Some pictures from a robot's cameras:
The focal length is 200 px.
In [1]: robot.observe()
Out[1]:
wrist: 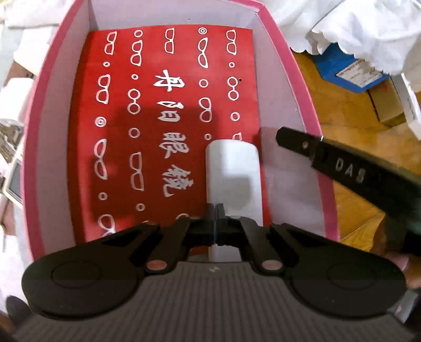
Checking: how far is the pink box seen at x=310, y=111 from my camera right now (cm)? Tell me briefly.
Maybe 14.2 cm.
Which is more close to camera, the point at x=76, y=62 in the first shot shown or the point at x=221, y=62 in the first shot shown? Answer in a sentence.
The point at x=76, y=62 in the first shot shown is closest.
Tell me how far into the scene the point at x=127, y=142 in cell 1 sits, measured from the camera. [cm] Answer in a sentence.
I'd estimate 15.4 cm.
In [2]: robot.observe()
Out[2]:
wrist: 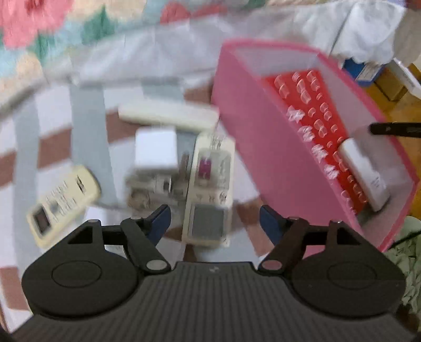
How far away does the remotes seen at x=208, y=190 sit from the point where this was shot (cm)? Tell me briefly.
Around 22.9 cm.
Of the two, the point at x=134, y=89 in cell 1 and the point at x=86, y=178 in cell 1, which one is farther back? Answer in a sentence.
It's the point at x=134, y=89 in cell 1.
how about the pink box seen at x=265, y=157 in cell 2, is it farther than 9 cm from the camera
yes
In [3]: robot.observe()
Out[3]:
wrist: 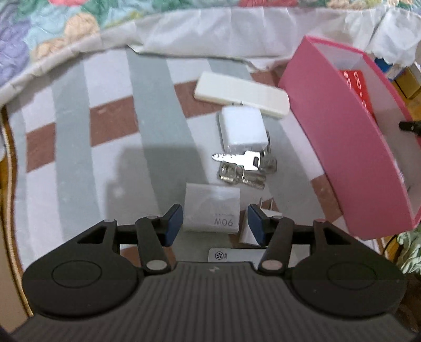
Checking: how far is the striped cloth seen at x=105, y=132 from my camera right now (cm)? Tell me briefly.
Roughly 23.6 cm from the viewpoint.
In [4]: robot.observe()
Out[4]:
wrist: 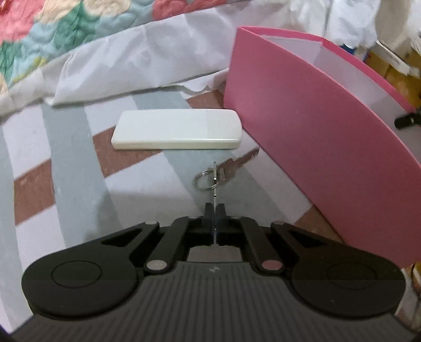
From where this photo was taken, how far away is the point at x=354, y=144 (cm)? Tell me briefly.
About 11.8 cm.
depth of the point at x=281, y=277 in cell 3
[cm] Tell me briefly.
Estimated at 5.6 cm.
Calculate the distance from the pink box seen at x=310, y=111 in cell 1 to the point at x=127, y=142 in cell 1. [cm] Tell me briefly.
About 15.4 cm apart.
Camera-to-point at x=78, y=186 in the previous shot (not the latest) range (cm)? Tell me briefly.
Somewhere near 20.5 cm.
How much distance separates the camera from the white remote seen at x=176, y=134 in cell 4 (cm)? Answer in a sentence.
The depth is 19.9 cm.
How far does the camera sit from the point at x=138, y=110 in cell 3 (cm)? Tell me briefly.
Maybe 25.4 cm.
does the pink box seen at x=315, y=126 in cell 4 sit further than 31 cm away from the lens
no
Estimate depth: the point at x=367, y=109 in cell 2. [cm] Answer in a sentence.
I'd say 22.9 cm.
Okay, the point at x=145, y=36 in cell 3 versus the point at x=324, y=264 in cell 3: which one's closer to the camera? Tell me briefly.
The point at x=324, y=264 in cell 3, I think.
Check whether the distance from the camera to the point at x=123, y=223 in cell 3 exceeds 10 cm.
yes
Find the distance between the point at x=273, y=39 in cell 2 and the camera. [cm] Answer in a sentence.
I'd say 32.0 cm.
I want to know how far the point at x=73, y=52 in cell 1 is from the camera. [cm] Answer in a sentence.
It's about 12.5 cm away.
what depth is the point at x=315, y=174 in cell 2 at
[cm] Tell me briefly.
About 14.6 cm.
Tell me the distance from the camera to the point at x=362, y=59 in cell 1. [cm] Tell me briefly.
Maybe 25.5 cm.
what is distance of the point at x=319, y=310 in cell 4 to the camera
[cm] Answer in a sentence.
It's about 3.7 cm away.
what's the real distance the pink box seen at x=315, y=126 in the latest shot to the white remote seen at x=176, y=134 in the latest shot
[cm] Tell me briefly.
Around 13.3 cm.
